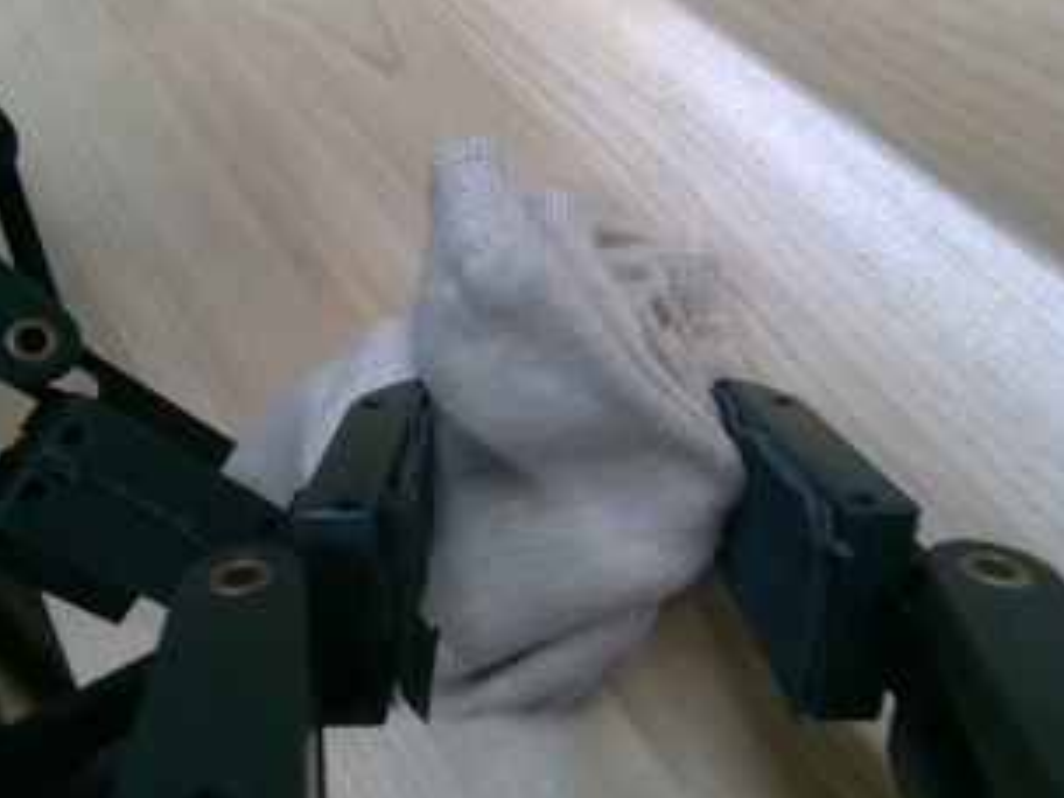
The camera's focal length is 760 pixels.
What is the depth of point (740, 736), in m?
0.101
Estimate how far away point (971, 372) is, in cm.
10.4
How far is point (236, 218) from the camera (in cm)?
16.1
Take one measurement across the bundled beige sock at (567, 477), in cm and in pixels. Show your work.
True size ≈ 5.0 cm
Endpoints: (366, 338), (699, 569)
Size in the image = √((699 − 366)² + (569 − 338)²) = 405 px
